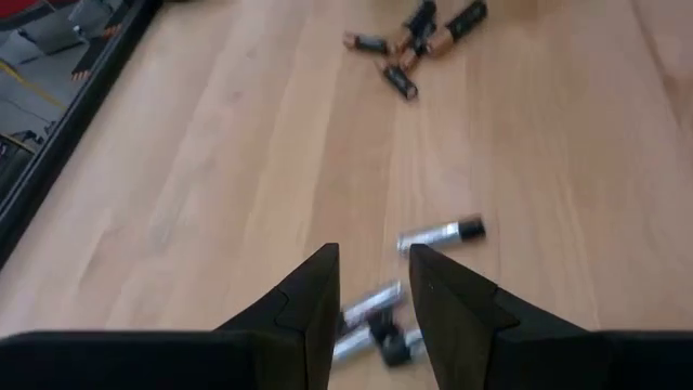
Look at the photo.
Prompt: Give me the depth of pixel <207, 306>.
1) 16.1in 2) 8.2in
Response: 2

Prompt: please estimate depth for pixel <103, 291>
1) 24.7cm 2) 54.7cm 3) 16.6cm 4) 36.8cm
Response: 1

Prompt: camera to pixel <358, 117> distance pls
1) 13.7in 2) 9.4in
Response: 2

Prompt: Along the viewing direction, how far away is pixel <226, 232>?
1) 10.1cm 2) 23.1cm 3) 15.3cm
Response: 2

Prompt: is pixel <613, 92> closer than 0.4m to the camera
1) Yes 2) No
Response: 1

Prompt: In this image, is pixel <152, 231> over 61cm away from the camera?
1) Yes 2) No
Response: 2

